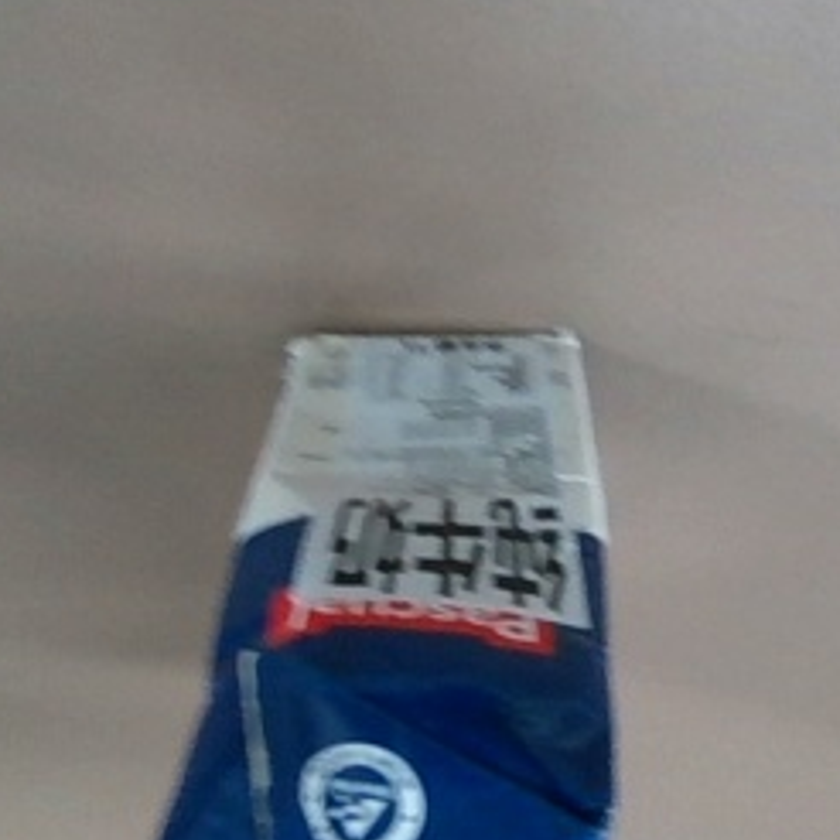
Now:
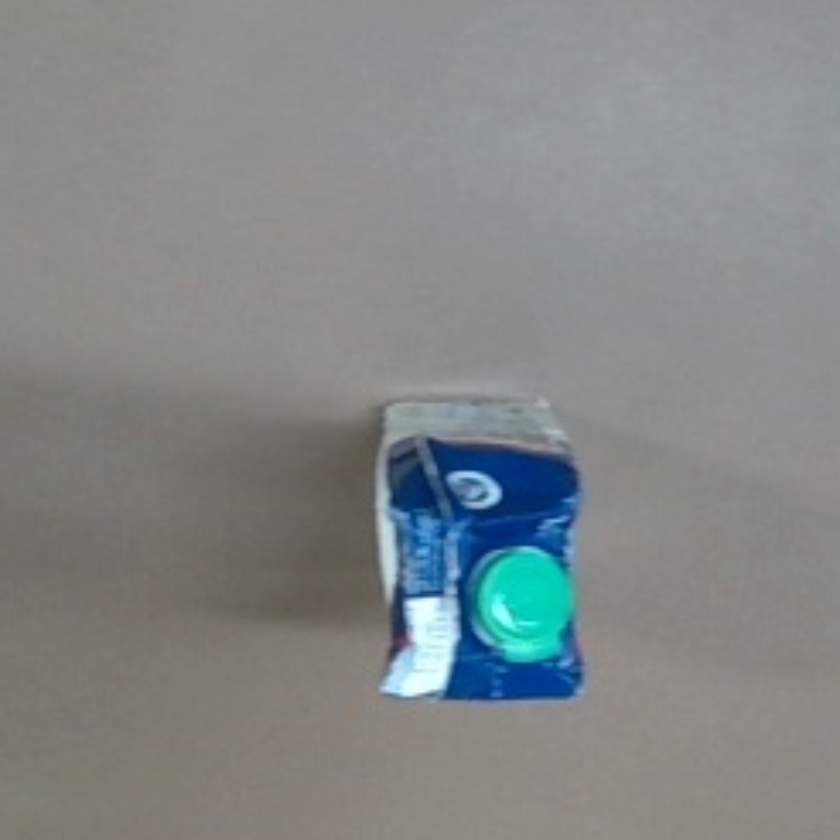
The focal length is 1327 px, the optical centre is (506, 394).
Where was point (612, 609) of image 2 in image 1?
[669, 658]
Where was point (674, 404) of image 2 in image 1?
[796, 342]
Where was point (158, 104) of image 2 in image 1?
out of view
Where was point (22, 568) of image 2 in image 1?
out of view
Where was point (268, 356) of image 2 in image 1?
[72, 252]
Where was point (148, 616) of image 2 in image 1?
out of view
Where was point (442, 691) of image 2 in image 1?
out of view
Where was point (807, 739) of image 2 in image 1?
out of view
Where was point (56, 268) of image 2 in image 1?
out of view
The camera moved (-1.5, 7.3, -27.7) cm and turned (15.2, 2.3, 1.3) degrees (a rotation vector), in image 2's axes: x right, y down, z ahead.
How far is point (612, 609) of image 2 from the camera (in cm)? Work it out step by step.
In image 1: (669, 658)
Lens distortion: small
Corrected for the turn = (669, 658) rotated by (-15.2, -2.3, -1.3) degrees = (638, 1048)
Parallax in y = 1048 - 609 = 439 px
Pixels from centre = 1048 - 394 = 654 px
Depth = (focal length * move down - pixels from centre * move ahead) / parallax = (1327 * 7.3 - 654 * (-27.7)) / 439 = (9687.1 - (-18115.8)) / 439 = 27802.9 / 439 = 63.3 cm
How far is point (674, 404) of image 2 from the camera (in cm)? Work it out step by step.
In image 1: (796, 342)
Lens distortion: small
Corrected for the turn = (796, 342) rotated by (-15.2, -2.3, -1.3) degrees = (750, 692)
Parallax in y = 692 - 404 = 288 px
Pixels from centre = 692 - 394 = 298 px
Depth = (focal length * move down - pixels from centre * move ahead) / parallax = (1327 * 7.3 - 298 * (-27.7)) / 288 = (9687.1 - (-8254.6)) / 288 = 17941.7 / 288 = 62.3 cm
